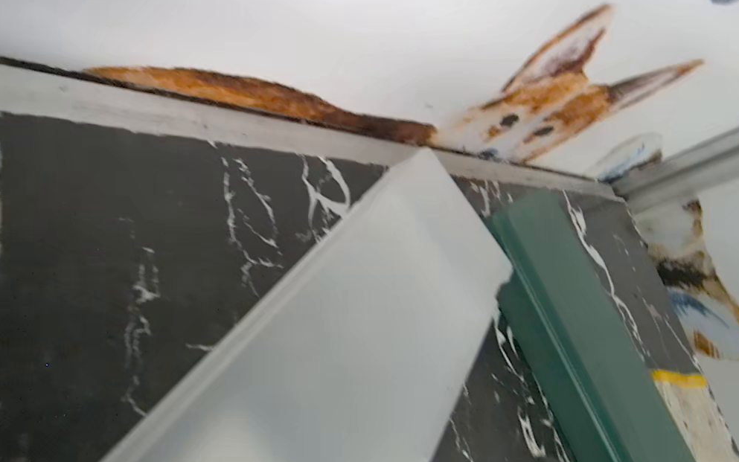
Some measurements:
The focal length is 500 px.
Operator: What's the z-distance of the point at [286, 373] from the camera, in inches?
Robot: 6.8 in or so.
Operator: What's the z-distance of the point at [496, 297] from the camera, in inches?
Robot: 11.1 in or so.
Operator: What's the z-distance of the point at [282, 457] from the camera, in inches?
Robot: 6.3 in or so.
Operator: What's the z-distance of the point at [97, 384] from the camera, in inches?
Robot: 5.0 in or so.
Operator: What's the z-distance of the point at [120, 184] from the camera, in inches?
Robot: 5.9 in or so.
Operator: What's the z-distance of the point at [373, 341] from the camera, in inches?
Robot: 8.1 in or so.
